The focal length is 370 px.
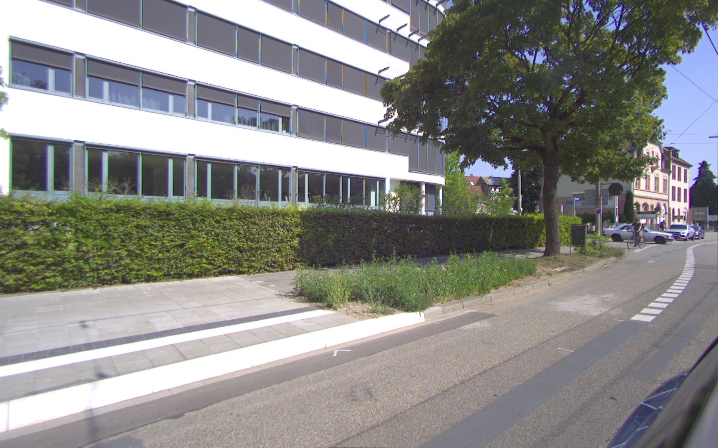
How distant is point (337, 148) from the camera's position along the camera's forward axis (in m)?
21.1

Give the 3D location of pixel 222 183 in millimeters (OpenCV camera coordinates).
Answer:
(-7774, -2078, 21955)

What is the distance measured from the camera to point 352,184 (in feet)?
82.2

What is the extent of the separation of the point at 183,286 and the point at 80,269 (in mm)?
1932

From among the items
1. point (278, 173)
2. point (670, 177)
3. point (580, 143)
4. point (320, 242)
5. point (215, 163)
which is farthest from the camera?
point (670, 177)

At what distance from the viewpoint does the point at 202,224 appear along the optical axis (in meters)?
8.61

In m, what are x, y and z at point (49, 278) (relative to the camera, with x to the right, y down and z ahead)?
(-5.80, 1.08, 7.08)

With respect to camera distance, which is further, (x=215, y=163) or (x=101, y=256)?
(x=215, y=163)

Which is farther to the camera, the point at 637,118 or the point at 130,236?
the point at 637,118

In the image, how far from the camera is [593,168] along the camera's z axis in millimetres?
16283

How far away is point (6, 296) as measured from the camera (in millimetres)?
6476

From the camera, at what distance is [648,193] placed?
170 feet

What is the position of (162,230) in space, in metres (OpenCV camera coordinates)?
(-4.18, 0.22, 8.10)

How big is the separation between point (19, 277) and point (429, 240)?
11558 millimetres

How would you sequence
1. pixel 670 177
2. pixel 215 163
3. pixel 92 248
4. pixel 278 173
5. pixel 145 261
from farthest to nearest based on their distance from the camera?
pixel 670 177 > pixel 278 173 > pixel 215 163 > pixel 145 261 > pixel 92 248

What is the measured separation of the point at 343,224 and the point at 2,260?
761 centimetres

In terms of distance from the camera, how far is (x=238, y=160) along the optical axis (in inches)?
682

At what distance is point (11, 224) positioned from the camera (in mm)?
6573

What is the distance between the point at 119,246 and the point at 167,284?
1188 millimetres

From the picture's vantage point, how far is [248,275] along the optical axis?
9.16 meters

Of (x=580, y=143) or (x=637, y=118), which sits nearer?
(x=637, y=118)

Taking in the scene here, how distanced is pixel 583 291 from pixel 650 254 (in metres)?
13.1

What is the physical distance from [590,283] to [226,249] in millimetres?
9055
